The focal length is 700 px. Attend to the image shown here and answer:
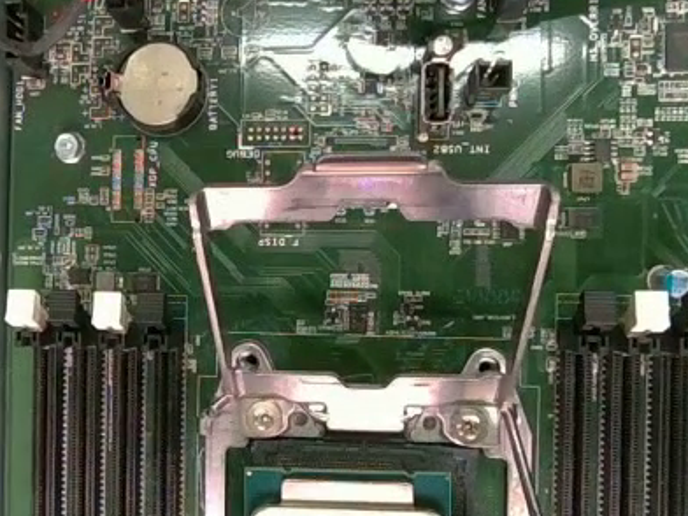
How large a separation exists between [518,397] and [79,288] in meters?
0.109

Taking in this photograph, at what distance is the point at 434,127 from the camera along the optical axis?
0.166 meters

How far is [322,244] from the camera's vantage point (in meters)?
0.167

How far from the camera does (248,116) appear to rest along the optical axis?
0.169 meters

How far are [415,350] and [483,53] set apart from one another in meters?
0.071

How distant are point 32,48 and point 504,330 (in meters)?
0.127

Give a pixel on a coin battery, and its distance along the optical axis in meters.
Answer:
(162, 85), 0.164 meters

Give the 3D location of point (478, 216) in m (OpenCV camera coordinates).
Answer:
(0.030, -0.009, 0.163)

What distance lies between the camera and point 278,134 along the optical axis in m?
0.169

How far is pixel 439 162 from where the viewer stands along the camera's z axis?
0.170 metres

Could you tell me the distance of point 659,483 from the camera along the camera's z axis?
0.521 ft

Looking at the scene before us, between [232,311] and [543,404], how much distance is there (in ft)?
0.247

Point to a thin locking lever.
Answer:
(534,504)

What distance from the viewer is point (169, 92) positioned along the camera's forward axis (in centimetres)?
16.4

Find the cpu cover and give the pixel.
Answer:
(372, 186)

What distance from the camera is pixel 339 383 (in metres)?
0.158

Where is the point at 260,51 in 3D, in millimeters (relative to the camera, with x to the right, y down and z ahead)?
(-20, -50, 170)
